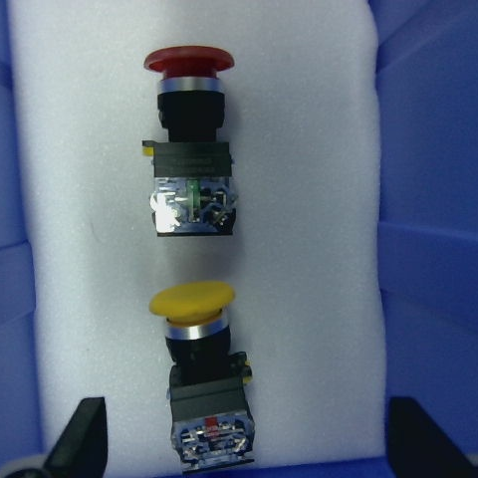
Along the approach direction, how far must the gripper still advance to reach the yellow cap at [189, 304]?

About 4.1 cm, forward only.

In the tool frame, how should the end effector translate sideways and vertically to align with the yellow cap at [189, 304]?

Shift 2.4 cm to the left and 2.6 cm up.

